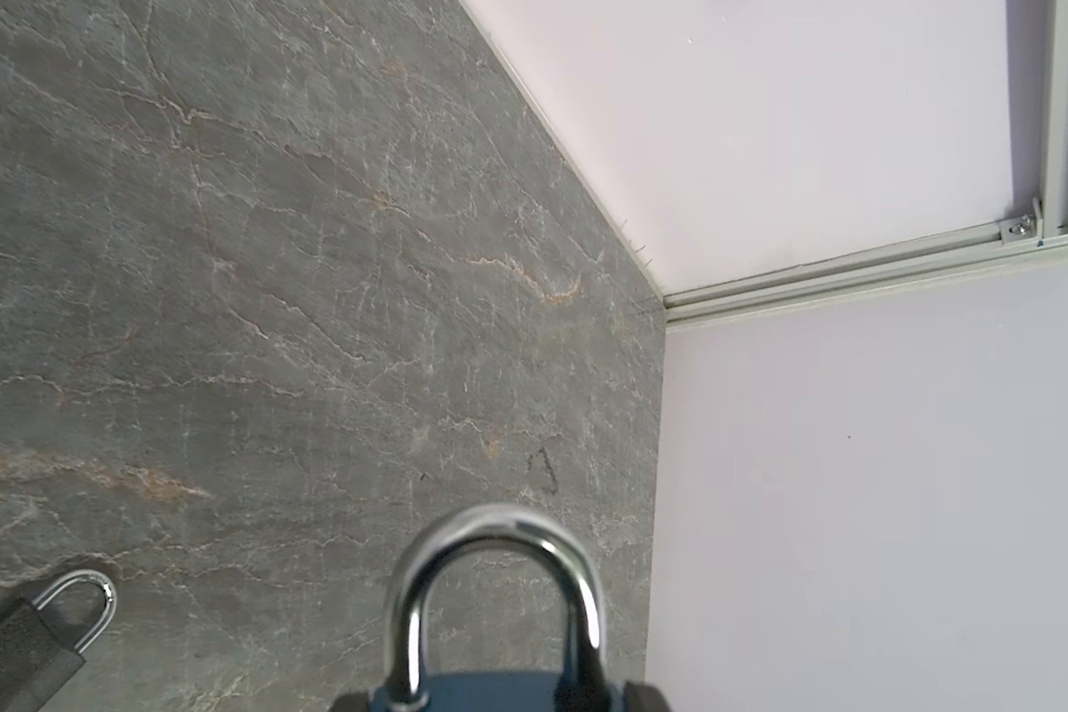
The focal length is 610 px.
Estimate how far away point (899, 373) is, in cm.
65.6
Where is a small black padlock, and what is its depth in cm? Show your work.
Position in the image: (20, 664)
Edges: (12, 610), (75, 673)
Apparent size = √((75 - 12)² + (673 - 610)²) = 89 px
Actual size ≈ 3.0 cm
Depth = focal length · actual size / apparent size = 610 · 3.0 / 89 = 20.6 cm
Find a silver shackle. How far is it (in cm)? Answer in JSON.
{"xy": [511, 527], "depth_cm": 8.6}
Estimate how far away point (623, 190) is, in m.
0.69
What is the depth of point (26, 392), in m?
0.23
